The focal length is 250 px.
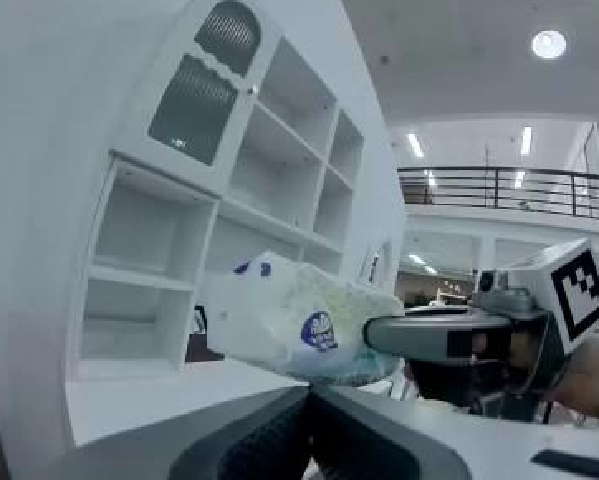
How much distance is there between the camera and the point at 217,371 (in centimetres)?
69.5

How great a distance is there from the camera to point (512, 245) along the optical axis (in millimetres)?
3354

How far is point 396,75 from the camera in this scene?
14.730 ft

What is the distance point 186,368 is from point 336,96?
120.4cm

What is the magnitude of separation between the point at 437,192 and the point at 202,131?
16.450 feet

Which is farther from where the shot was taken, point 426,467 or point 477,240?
point 477,240

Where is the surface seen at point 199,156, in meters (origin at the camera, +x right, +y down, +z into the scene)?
(-0.250, -0.212, 0.590)

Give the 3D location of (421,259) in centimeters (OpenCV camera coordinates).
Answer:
(273.8, 40.7, 527.4)

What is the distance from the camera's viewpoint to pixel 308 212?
984mm

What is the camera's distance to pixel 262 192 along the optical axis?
1065 millimetres

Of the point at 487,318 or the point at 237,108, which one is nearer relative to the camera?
the point at 487,318

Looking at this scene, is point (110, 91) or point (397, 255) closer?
point (110, 91)

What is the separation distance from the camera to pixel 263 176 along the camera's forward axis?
1.067m

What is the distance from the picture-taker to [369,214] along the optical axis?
1907mm

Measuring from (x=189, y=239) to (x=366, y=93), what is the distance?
1.756 metres

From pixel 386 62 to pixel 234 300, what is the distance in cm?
594.7

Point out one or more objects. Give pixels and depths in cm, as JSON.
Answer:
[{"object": "pack", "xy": [290, 320], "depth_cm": 12.6}]

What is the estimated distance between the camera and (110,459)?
0.041m
